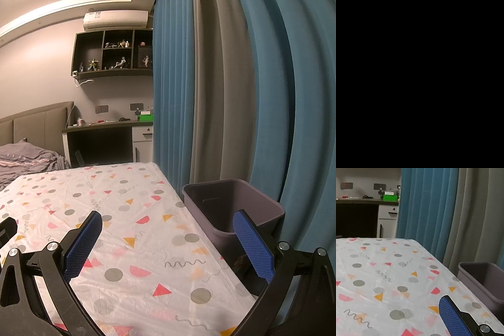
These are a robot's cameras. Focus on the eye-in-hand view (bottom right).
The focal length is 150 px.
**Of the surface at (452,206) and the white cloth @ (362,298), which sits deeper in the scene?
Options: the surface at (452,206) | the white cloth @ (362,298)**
the surface at (452,206)

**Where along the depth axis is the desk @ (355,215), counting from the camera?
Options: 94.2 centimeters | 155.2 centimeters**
155.2 centimeters

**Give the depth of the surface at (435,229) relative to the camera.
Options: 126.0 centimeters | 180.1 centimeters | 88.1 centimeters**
88.1 centimeters

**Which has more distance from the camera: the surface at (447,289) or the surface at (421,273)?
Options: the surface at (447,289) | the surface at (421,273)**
the surface at (421,273)

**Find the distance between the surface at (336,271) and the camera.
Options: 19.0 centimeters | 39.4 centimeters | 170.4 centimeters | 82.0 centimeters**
39.4 centimeters

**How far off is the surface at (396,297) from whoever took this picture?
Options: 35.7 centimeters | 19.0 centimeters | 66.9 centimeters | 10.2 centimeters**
35.7 centimeters

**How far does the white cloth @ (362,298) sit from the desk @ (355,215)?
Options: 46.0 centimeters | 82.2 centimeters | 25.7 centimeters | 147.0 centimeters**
147.0 centimeters

